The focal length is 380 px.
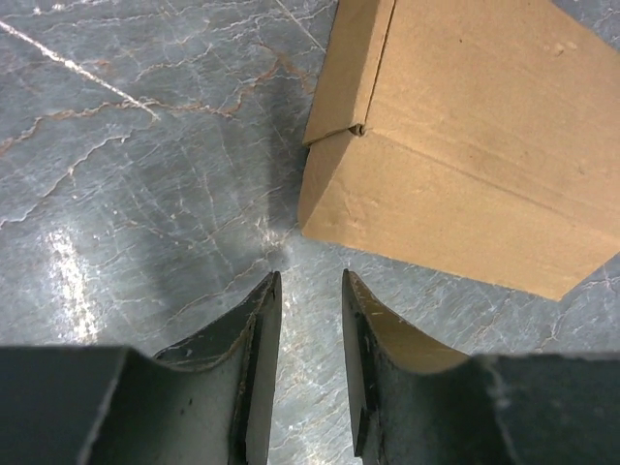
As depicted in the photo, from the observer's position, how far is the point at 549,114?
173 mm

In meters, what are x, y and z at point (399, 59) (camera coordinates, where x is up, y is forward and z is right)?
(0.065, 0.140, 0.031)

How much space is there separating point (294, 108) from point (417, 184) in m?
0.070

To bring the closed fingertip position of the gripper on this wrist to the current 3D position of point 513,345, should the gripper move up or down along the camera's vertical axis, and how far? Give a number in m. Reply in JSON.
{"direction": "down", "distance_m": 0.055}

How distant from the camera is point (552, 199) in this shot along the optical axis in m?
0.173

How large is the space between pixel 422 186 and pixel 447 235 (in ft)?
0.105

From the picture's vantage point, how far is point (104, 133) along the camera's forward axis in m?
0.148

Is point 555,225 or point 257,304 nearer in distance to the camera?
point 257,304

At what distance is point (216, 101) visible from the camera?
6.48 inches

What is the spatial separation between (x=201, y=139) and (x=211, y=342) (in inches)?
4.23

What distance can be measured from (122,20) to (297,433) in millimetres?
201

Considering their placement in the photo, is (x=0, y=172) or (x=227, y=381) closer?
(x=227, y=381)

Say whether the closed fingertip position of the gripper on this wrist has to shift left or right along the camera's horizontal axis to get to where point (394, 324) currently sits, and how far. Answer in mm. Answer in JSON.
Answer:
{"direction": "right", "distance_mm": 22}

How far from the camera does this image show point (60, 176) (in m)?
0.144

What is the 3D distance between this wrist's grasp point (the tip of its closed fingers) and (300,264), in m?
0.037

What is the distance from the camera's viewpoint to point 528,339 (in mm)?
256

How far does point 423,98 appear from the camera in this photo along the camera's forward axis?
0.146m

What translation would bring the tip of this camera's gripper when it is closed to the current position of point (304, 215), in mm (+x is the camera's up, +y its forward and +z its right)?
(27, 11, -2)

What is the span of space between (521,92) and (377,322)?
0.134 metres

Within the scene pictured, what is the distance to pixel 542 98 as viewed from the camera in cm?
17.1

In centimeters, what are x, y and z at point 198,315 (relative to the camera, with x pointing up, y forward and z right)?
(-3.6, 16.8, -5.2)

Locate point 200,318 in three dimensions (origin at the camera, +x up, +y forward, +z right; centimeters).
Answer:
(-3.8, 16.8, -5.1)

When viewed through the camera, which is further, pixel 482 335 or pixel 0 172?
pixel 482 335

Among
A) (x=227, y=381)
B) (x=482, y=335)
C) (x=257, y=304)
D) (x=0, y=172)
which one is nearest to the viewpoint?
(x=227, y=381)

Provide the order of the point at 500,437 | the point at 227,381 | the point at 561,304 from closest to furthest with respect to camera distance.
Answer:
the point at 500,437, the point at 227,381, the point at 561,304

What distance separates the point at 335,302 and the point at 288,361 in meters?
0.037

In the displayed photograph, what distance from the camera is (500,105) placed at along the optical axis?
6.35 inches
